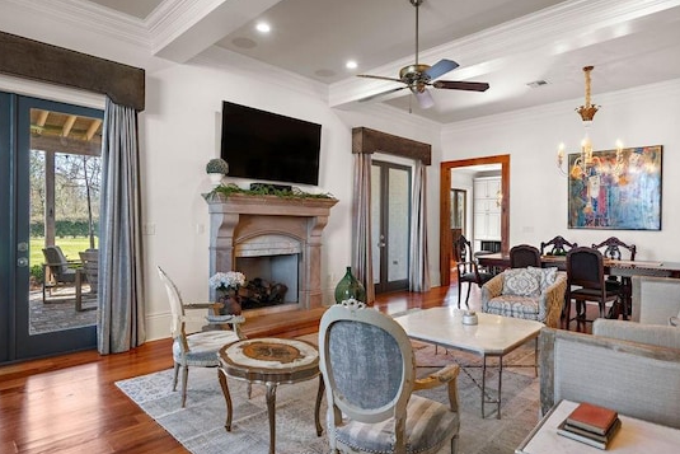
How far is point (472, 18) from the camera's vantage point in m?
4.14

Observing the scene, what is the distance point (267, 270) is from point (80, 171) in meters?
2.60

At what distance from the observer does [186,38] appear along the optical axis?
13.1ft

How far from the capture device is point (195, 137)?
4.88 meters

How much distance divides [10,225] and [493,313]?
15.1 feet

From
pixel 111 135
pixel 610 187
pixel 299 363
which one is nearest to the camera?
pixel 299 363

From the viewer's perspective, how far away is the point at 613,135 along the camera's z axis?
251 inches

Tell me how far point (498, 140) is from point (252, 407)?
6.60 metres

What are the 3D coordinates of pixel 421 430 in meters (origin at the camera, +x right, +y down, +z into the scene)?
(0.35, 0.87, 1.74)

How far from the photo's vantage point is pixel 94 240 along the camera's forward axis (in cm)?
424

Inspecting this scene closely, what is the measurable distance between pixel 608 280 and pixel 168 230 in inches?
224

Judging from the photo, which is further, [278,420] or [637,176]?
[637,176]

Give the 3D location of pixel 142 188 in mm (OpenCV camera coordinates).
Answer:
(-2052, -392, 4459)

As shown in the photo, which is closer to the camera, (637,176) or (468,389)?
(468,389)

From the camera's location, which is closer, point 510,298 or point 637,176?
point 510,298

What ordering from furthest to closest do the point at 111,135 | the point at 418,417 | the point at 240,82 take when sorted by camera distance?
the point at 240,82, the point at 111,135, the point at 418,417

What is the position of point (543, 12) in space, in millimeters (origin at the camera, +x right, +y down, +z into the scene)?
(1906, -2004, 3960)

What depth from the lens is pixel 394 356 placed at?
1.62m

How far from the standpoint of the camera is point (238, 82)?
5.29m

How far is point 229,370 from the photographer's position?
2.29 m

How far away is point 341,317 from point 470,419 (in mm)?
1608

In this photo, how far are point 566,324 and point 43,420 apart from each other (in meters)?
5.32

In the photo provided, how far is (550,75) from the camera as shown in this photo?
18.3 ft
